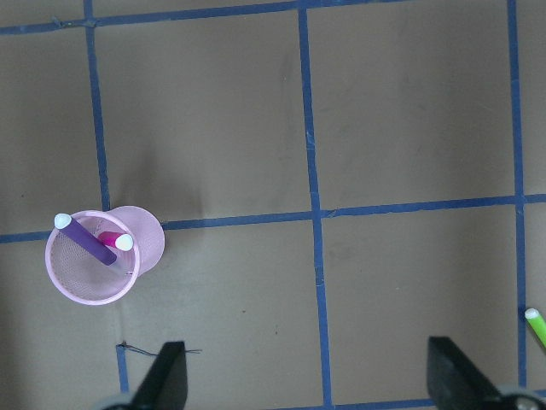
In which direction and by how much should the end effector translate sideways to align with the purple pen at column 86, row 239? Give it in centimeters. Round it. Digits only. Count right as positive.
-19
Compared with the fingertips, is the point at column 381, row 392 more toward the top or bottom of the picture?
bottom
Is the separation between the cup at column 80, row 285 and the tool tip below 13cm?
no
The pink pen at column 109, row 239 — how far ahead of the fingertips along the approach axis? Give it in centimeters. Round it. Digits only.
24
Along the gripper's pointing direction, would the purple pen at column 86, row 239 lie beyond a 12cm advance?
yes
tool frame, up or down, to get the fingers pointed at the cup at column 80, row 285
down
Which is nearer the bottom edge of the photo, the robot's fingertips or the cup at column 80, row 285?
the robot's fingertips
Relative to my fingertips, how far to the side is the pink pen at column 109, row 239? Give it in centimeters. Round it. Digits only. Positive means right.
-18
